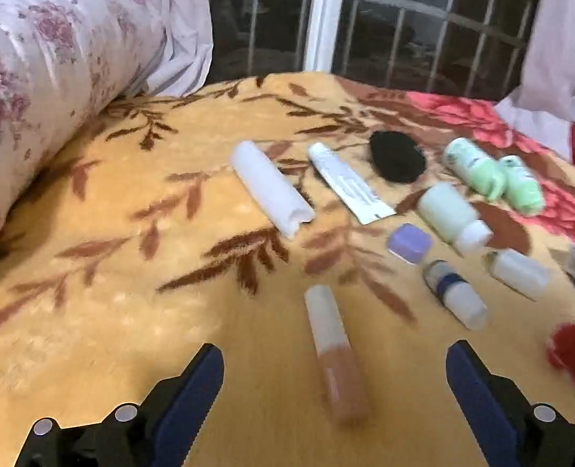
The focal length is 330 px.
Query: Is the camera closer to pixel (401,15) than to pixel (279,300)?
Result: no
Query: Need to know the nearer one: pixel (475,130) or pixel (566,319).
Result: pixel (566,319)
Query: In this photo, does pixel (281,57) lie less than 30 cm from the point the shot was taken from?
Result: no
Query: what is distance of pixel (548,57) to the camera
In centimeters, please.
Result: 40.9 cm
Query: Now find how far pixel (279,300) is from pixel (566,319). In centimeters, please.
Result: 22.6 cm
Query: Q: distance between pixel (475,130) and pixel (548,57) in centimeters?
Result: 23.8 cm
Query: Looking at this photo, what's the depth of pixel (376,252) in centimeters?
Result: 25.8 cm
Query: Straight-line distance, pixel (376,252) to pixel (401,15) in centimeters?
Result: 64.5 cm
